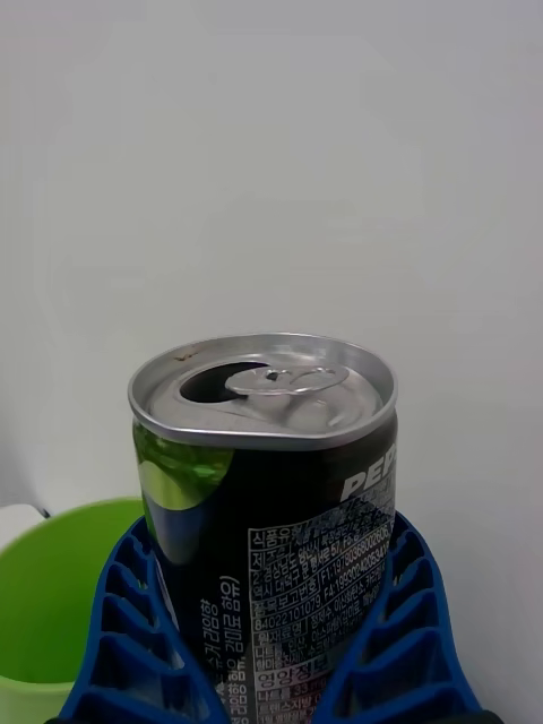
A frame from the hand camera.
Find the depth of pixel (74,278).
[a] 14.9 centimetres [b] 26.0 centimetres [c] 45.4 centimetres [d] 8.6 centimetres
[c]
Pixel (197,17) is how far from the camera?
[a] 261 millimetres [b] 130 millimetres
[a]
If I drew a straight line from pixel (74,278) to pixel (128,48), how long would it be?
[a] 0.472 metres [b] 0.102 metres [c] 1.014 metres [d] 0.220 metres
[d]
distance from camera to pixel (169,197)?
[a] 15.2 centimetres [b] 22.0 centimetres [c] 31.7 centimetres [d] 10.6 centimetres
[c]
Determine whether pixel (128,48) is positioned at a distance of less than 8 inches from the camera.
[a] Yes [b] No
[b]
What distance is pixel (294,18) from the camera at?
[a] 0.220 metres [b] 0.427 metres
[a]
